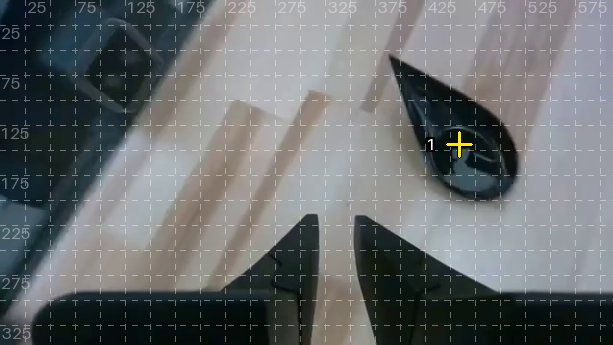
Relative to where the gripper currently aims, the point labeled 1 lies 8 cm right and 1 cm up.
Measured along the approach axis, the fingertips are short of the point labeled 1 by 8 cm.
